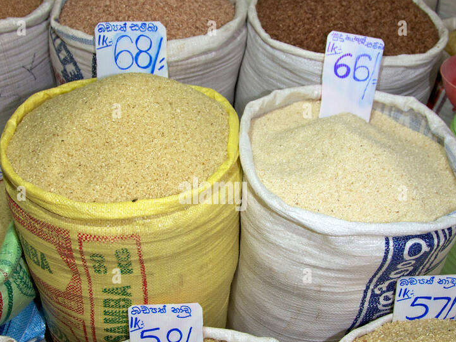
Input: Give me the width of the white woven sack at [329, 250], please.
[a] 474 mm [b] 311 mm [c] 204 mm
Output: a
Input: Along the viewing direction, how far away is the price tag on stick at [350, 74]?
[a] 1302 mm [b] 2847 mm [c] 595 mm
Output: a
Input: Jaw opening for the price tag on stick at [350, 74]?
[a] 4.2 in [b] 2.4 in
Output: a
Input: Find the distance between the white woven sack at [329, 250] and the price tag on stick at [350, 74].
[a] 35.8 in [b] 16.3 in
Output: b
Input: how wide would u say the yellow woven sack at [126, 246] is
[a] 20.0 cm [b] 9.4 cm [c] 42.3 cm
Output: c
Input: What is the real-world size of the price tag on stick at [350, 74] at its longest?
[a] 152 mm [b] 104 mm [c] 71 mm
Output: a
